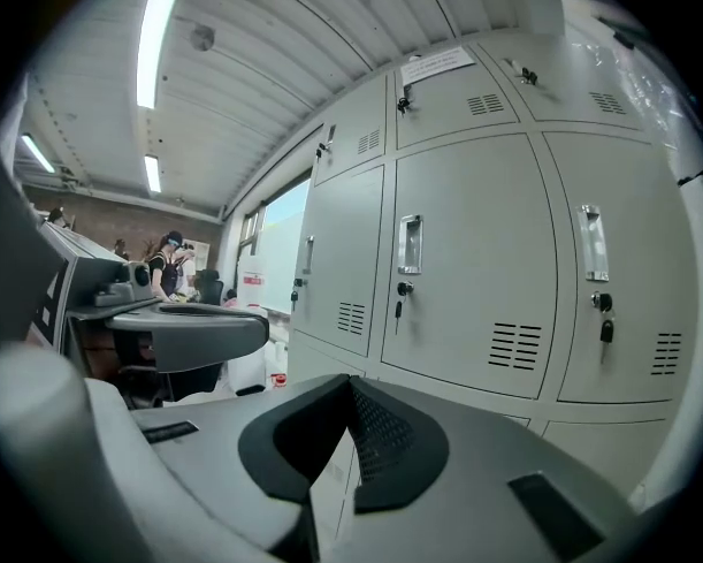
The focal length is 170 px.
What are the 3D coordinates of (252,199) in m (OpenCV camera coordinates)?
(-1.799, -1.498, 2.754)

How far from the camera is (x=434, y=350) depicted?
245 millimetres

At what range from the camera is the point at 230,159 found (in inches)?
78.33

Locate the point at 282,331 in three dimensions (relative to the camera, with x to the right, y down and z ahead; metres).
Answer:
(-0.929, 0.664, 2.190)

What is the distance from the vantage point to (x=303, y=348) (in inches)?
17.64

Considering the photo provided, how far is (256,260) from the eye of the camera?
56.88 inches

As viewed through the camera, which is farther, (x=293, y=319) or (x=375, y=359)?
(x=293, y=319)

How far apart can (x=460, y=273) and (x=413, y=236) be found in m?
0.10

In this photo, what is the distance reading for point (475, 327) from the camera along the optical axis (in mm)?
212

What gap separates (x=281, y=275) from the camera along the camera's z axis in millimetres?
2119

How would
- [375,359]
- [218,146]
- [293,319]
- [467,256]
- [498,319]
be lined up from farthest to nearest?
[218,146]
[293,319]
[375,359]
[467,256]
[498,319]

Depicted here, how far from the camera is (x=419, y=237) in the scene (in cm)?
28.2

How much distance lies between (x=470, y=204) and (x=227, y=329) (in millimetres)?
336

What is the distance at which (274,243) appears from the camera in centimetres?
236.7

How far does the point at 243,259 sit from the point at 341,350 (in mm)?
1442

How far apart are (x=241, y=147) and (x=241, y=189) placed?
1.05 m

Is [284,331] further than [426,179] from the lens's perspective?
Yes

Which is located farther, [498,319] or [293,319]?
[293,319]

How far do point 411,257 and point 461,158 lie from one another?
0.20 m

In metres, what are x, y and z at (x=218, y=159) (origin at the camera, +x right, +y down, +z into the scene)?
(-2.023, -1.869, 1.934)

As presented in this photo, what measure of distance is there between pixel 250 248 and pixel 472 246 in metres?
3.46

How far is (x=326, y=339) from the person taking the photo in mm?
397

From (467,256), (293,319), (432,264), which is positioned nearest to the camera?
(467,256)
